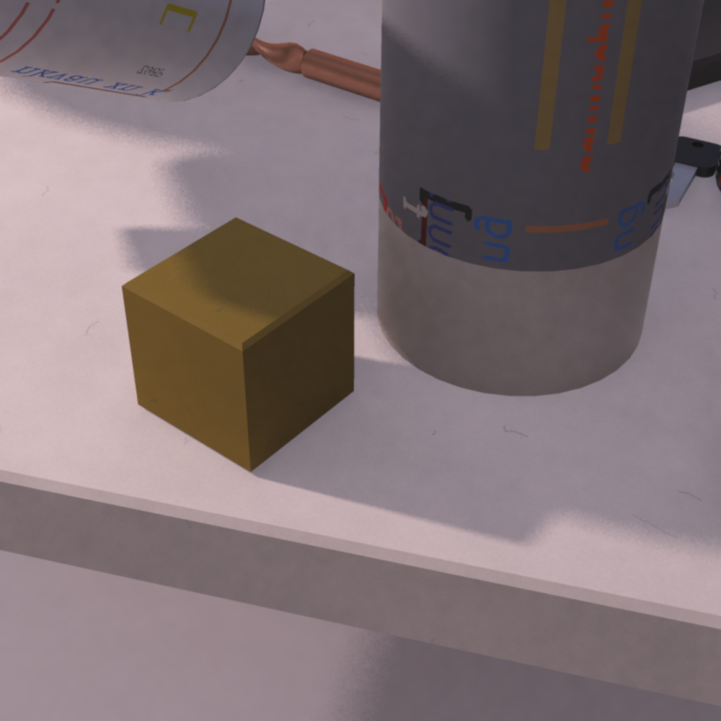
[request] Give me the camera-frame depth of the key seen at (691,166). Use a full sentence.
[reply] From the lens, the key seen at (691,166) is about 418 mm away.
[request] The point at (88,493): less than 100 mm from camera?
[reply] Nope
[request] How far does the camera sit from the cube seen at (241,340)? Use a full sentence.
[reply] The z-distance from the camera to the cube seen at (241,340) is 283 mm.
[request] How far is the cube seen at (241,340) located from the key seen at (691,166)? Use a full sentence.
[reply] The distance separating the cube seen at (241,340) and the key seen at (691,166) is roughly 202 mm.
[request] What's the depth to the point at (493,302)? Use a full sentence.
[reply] The scene depth at the point at (493,302) is 312 mm.
